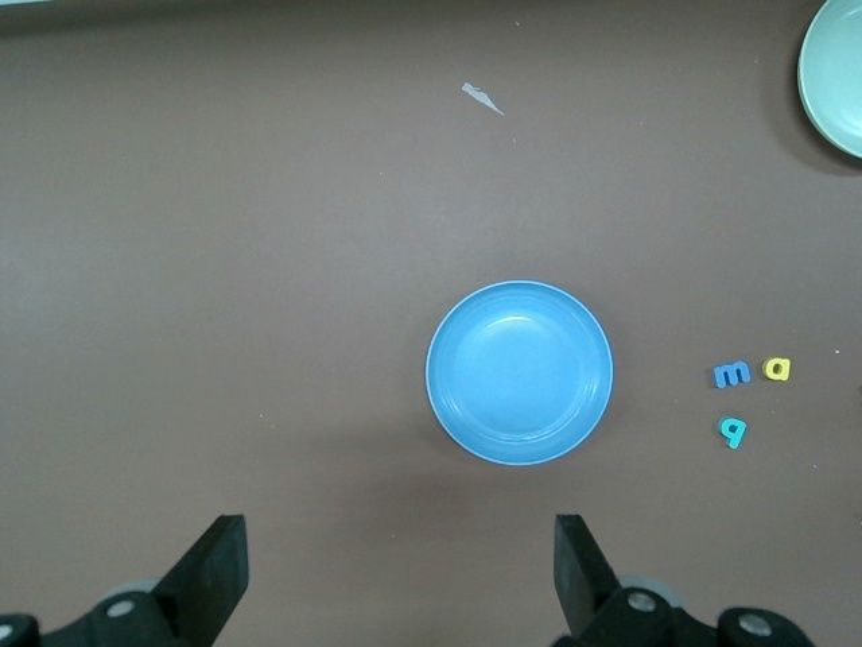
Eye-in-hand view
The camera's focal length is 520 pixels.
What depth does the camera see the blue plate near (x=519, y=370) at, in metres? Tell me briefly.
Approximately 0.570 m.
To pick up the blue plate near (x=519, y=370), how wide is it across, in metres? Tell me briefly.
Around 0.195 m across.
